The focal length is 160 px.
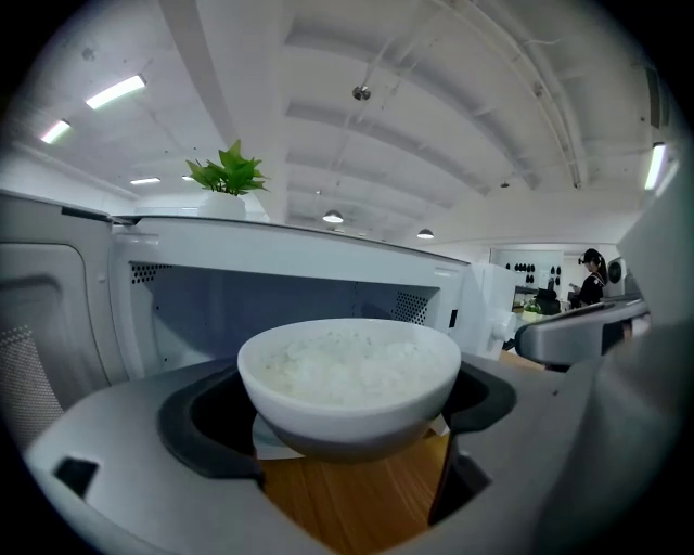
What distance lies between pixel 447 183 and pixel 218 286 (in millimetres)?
5115

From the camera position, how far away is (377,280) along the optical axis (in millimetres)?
130

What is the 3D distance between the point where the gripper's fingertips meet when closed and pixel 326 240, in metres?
0.083

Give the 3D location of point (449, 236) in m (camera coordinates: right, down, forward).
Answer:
(3.345, -1.353, 4.813)

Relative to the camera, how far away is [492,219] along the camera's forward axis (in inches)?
143.57

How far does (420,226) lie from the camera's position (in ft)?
18.022

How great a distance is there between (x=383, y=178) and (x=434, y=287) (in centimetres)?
462.4

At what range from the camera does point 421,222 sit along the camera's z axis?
17.863 ft

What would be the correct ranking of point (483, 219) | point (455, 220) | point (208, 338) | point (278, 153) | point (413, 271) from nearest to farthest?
point (413, 271) < point (208, 338) < point (278, 153) < point (483, 219) < point (455, 220)

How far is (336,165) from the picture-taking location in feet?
11.604

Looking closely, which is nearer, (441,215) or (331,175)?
(331,175)

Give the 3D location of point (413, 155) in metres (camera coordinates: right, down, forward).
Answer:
(1.431, -2.662, 2.936)

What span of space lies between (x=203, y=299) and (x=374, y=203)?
5.490 m

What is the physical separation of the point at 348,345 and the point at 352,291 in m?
0.276

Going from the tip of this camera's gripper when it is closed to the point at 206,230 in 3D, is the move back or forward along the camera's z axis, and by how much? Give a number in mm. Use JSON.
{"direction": "back", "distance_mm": 25}

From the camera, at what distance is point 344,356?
9.9 centimetres

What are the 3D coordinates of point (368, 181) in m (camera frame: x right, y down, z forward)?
(0.554, -2.619, 4.059)

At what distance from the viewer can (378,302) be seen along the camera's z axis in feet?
0.909

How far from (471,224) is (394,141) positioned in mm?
3422

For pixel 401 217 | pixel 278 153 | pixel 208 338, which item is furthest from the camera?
pixel 401 217

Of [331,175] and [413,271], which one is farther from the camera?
[331,175]

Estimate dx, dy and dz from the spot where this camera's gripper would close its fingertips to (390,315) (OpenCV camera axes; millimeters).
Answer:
(57, 4, 129)

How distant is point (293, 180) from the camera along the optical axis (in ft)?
13.263

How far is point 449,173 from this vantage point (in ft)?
10.668

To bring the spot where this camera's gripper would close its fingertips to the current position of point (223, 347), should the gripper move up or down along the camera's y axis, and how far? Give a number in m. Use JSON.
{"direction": "down", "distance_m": 0.082}

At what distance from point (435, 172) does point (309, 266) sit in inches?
183.87
